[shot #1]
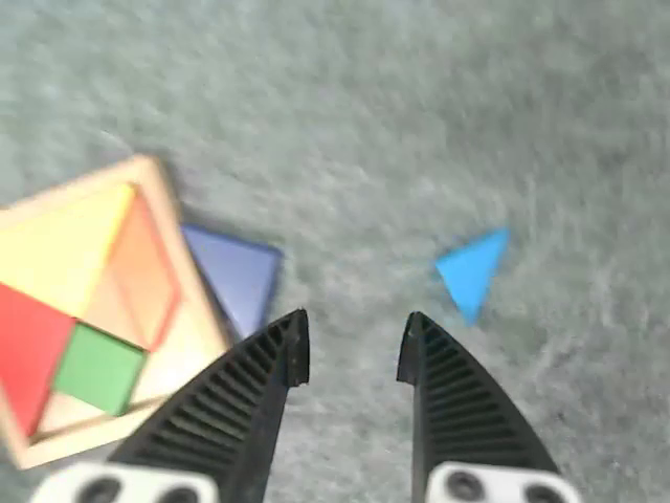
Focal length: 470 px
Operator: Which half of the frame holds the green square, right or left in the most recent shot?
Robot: Left.
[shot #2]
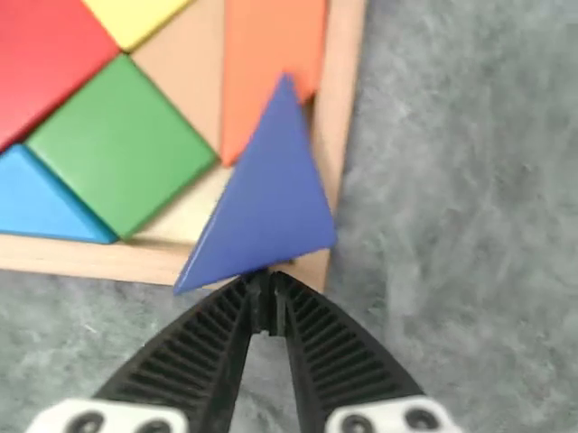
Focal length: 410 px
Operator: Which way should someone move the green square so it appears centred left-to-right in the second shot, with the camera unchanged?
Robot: Right.
